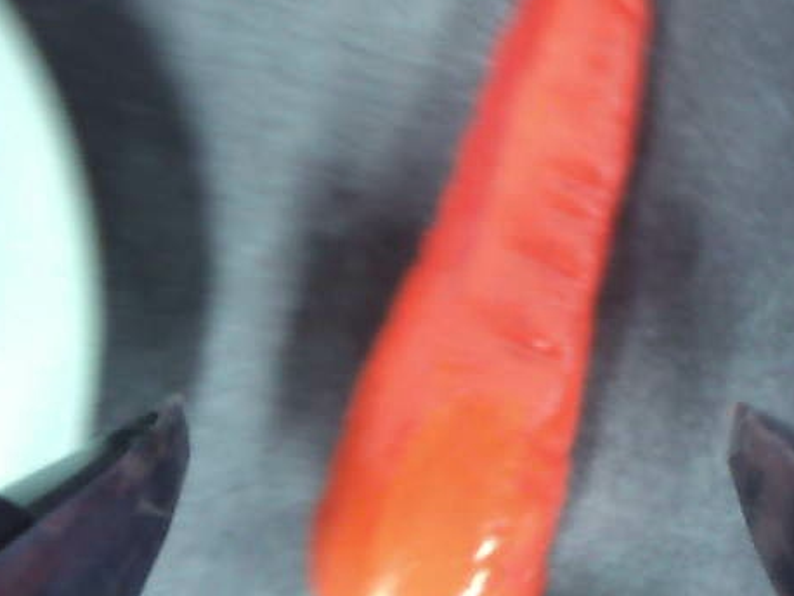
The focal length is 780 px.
**What about the carrot @ (493, 349), within 2 inches of the jaw tips? Return a boolean.**
true

